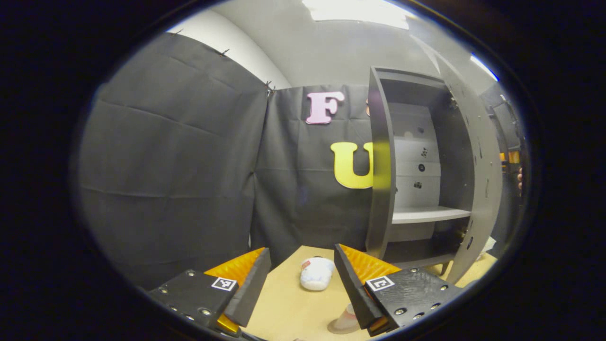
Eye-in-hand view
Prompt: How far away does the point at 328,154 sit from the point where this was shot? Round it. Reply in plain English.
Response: The camera's distance to the point at 328,154 comes out to 38 inches.

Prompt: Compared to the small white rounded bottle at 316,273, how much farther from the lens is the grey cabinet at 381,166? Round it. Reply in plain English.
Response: The depth offset of the grey cabinet at 381,166 relative to the small white rounded bottle at 316,273 is 3 inches.

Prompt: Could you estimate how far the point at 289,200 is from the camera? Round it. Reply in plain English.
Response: The z-distance from the camera to the point at 289,200 is 39 inches.

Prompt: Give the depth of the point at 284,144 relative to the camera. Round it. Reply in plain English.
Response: The distance from the camera to the point at 284,144 is 41 inches.

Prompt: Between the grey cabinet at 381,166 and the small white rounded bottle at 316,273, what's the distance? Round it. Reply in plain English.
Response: The straight-line distance between the grey cabinet at 381,166 and the small white rounded bottle at 316,273 is 20 inches.

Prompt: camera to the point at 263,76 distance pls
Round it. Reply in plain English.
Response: From where the picture was taken, the point at 263,76 is about 66 inches away.

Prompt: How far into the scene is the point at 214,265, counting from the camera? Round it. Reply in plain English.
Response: In this image, the depth of the point at 214,265 is roughly 24 inches.

